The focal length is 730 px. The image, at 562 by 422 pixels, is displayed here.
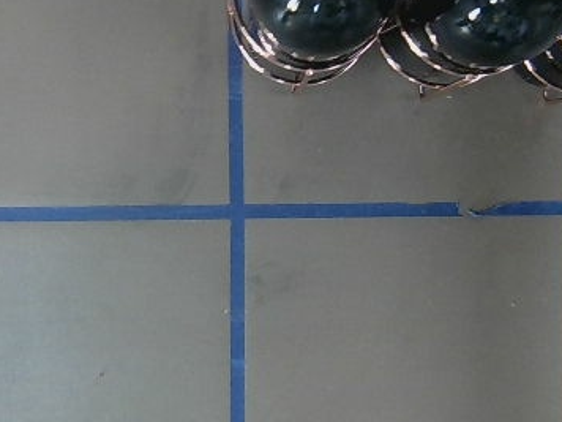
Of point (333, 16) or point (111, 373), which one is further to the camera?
point (111, 373)

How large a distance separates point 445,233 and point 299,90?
141 mm

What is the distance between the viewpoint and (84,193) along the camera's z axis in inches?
19.41

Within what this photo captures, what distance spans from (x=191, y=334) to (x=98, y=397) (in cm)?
7.7

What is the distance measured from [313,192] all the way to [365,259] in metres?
0.059

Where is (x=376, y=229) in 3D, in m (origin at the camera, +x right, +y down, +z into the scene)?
(0.066, 0.013, 0.504)

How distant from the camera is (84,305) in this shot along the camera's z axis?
1.627 feet

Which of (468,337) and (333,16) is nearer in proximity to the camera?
(333,16)

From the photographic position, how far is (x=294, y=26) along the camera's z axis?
33.3cm

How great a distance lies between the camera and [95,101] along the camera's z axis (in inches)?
19.33

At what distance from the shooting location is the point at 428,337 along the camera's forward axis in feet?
1.670

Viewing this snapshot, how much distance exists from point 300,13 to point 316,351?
0.258 metres

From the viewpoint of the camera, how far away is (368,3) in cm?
32.5

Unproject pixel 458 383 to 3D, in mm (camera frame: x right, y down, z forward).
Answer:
(125, 121, 511)

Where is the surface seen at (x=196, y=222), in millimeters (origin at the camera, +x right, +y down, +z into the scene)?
(-58, 8, 498)

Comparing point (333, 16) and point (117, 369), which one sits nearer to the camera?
point (333, 16)

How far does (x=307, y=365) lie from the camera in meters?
0.505

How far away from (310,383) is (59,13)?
303 mm

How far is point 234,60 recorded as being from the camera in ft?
1.625

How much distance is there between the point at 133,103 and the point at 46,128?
0.060m

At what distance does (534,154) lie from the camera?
1.666ft
